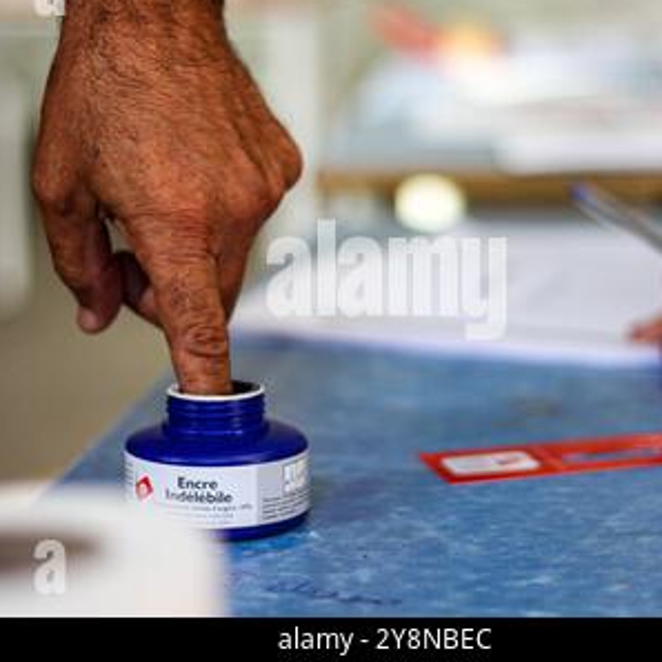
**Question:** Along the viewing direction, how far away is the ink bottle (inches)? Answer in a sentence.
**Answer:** From the viewpoint of this photo, the ink bottle is 31.5 inches away.

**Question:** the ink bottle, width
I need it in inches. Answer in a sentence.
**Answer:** The real-world width of the ink bottle is close to 2.4 inches.

